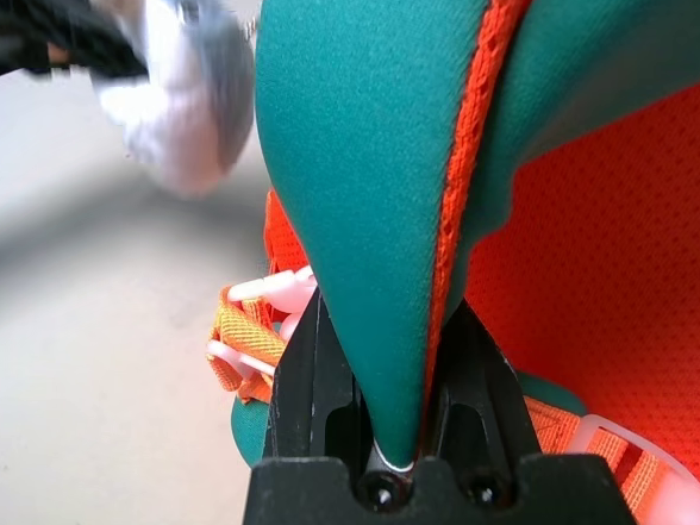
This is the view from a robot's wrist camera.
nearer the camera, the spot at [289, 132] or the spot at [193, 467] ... The spot at [289, 132]
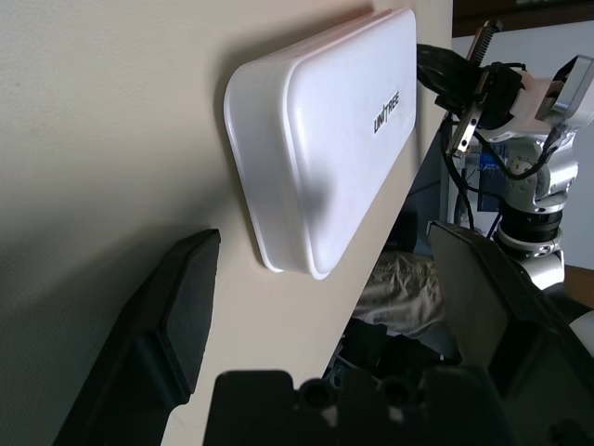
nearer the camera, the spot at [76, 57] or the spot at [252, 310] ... The spot at [76, 57]
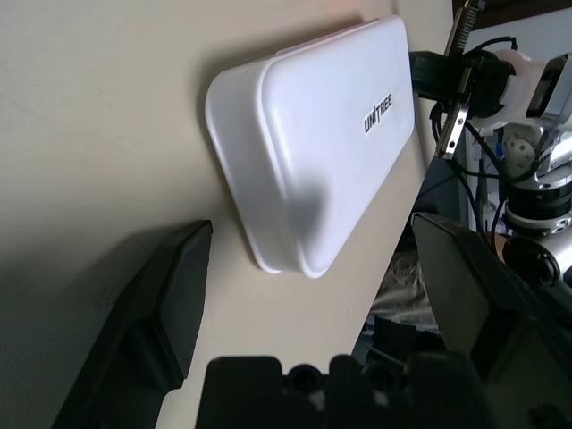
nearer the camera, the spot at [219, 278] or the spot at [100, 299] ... The spot at [100, 299]
